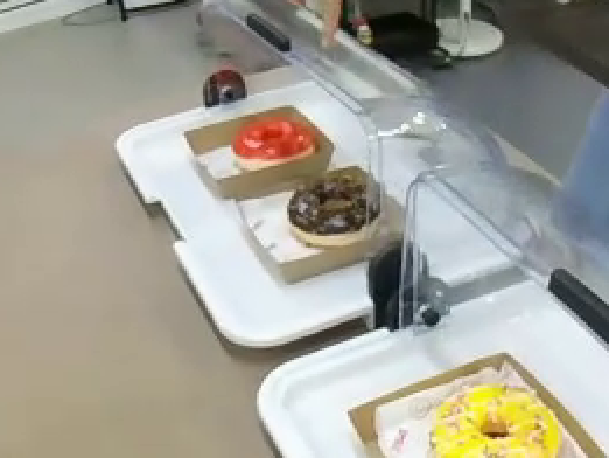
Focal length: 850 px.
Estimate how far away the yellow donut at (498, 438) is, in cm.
60.7
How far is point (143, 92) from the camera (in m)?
3.36
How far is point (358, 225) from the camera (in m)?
0.81
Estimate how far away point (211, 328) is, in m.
0.75
